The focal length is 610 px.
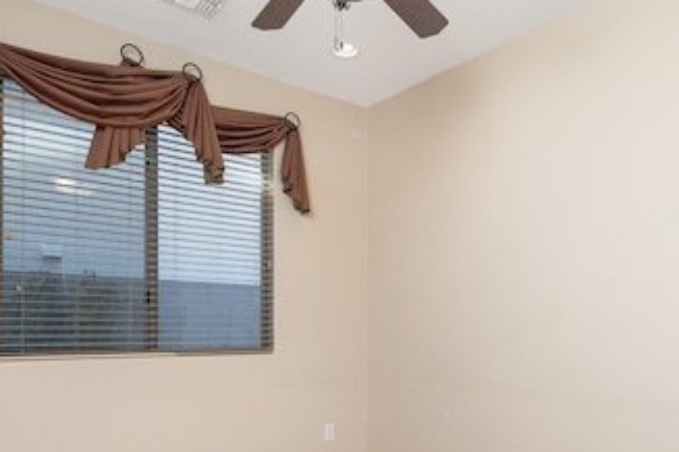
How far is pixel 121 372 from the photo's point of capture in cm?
353

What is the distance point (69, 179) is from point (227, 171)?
958 millimetres

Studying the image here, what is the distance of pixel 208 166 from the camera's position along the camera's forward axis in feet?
12.8

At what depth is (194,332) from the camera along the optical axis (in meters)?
3.87

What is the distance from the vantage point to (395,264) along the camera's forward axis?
4.35 metres

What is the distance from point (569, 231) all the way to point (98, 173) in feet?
8.65

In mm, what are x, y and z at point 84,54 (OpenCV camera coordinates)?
(-1369, -912, 3602)

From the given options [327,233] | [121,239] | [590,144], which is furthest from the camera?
[327,233]

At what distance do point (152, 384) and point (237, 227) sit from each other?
1138 millimetres

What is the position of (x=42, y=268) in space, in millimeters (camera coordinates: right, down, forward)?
(-1556, 245, 3413)

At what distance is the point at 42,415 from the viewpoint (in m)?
3.27

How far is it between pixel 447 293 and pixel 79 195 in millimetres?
2231

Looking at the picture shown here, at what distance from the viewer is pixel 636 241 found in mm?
2845

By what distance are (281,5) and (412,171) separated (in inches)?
81.3

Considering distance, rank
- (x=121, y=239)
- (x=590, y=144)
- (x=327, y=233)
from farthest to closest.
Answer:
(x=327, y=233) → (x=121, y=239) → (x=590, y=144)

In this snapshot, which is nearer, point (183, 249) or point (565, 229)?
point (565, 229)

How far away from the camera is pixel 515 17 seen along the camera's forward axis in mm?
3374

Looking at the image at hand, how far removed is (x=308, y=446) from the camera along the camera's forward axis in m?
4.15

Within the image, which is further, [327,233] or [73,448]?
[327,233]

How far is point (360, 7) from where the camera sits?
10.9 ft

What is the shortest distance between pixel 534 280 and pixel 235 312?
194cm

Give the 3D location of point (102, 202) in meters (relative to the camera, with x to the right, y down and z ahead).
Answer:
(-1.31, -0.12, 3.63)

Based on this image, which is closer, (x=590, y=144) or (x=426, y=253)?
(x=590, y=144)
